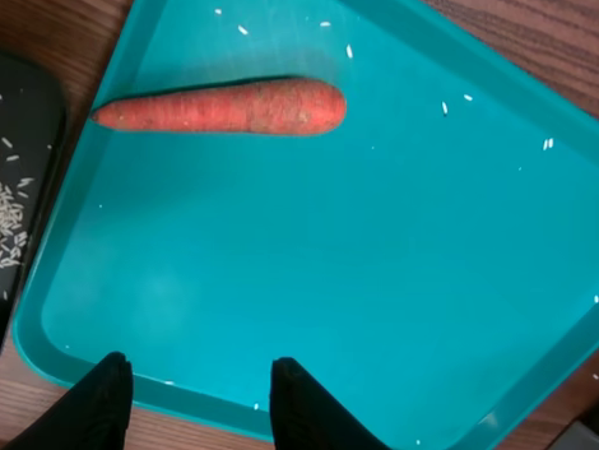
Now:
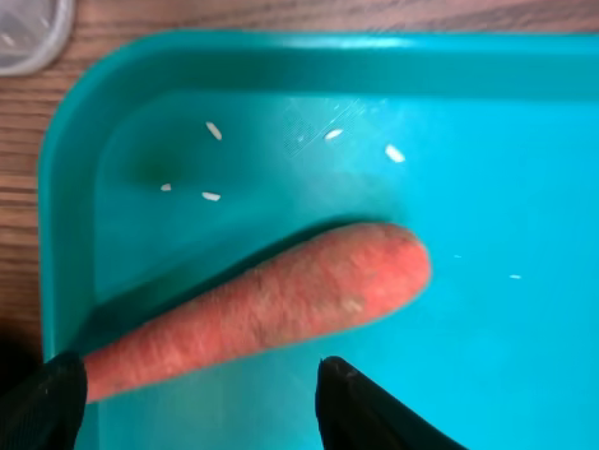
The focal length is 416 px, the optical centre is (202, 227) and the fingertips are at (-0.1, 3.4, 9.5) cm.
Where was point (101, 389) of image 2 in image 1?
[137, 120]
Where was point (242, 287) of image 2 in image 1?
[248, 88]
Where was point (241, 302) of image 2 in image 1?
[246, 96]
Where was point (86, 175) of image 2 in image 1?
out of view
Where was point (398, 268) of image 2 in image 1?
[331, 108]
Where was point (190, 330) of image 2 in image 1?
[210, 102]
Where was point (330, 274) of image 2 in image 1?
[300, 97]
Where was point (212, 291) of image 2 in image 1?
[227, 85]
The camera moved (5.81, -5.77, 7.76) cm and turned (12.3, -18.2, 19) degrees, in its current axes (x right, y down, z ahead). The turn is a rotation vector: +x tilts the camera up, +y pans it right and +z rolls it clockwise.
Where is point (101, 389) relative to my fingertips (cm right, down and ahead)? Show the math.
Match in image 1: (137, 120)
Lens distortion: small
With the camera's turn undone = (137, 120) rotated by (-12.3, 18.2, -19) degrees = (253, 215)
Disparity in y = 215 - 389 = -174 px
Pixels from centre = 215 - 227 = -12 px
Depth = (focal length * move down - pixels from centre * move ahead) / disparity = (416 * (-5.77) - (-12) * 7.76) / (-174) = (-2400.32 - (-93.12)) / (-174) = -2307.2 / (-174) = 13.3 cm
Right of the camera = (x - centre x) * depth / focal length = (101 - 202) * 13.3 / 416 = -3.2 cm
Down from the camera = (y - centre y) * depth / focal length = (389 - 227) * 13.3 / 416 = 5.2 cm
From the fingertips = (right, down, depth) - fingertips = (-3.2, 5.2, 13.3) - (-0.1, 3.4, 9.5) = (-3.1, 1.8, 3.8) cm
If I closed now, would that point be between the fingertips? no
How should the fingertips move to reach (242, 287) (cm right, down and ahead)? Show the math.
Match in image 1: (248, 88)
Lens distortion: small
With the camera's turn undone = (248, 88) rotated by (-12.3, 18.2, -19) degrees = (347, 145)
Disparity in y = 145 - 287 = -142 px
Pixels from centre = 145 - 227 = -82 px
Depth = (focal length * move down - pixels from centre * move ahead) / disparity = (416 * (-5.77) - (-82) * 7.76) / (-142) = (-2400.32 - (-636.32)) / (-142) = -1764 / (-142) = 12.4 cm
Right of the camera = (x - centre x) * depth / focal length = (242 - 202) * 12.4 / 416 = 1.2 cm
Down from the camera = (y - centre y) * depth / focal length = (287 - 227) * 12.4 / 416 = 1.8 cm
From the fingertips = (right, down, depth) - fingertips = (1.2, 1.8, 12.4) - (-0.1, 3.4, 9.5) = (1.3, -1.6, 2.9) cm
If I closed now, would that point be between the fingertips? no
